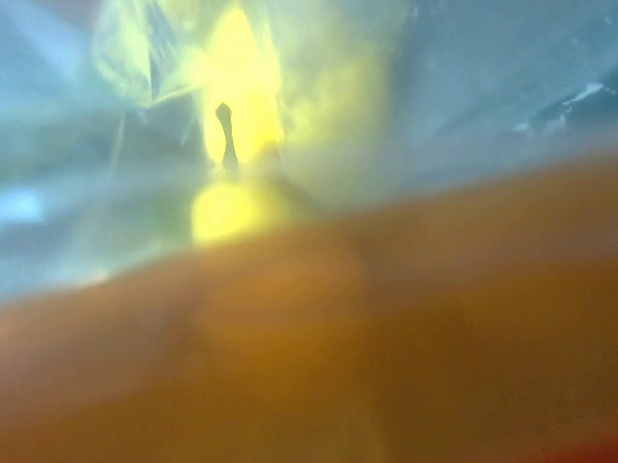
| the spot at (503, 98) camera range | 0.147 meters. |
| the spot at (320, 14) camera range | 0.213 meters. |
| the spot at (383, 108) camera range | 0.182 meters. |
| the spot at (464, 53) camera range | 0.161 meters. |
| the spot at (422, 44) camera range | 0.176 meters. |
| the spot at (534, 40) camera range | 0.144 meters. |
